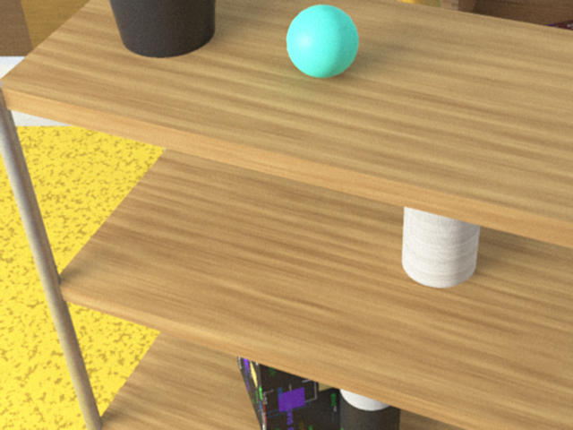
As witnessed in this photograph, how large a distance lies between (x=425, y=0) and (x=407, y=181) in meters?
0.555

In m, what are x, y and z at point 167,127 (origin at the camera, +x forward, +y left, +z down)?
(0.517, 0.064, -0.047)

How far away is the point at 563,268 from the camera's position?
649mm

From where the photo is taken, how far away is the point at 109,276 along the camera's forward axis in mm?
665

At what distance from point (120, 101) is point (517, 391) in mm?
287

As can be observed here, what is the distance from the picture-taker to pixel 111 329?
1086 millimetres

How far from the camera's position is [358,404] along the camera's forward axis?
2.212ft

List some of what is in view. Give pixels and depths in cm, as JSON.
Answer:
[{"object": "ball", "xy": [322, 41], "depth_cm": 51.6}]

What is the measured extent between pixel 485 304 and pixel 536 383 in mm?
69

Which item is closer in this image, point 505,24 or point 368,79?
point 368,79

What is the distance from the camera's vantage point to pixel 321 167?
48.8 centimetres

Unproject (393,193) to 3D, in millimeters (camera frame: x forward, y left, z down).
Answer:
(479, -53, -10)

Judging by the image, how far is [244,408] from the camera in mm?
776

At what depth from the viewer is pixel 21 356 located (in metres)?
1.062

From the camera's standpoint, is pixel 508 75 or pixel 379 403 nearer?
pixel 508 75

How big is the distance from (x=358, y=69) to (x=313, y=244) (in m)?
0.167

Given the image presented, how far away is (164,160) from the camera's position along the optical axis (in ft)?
2.490

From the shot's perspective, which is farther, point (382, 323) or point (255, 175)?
point (255, 175)
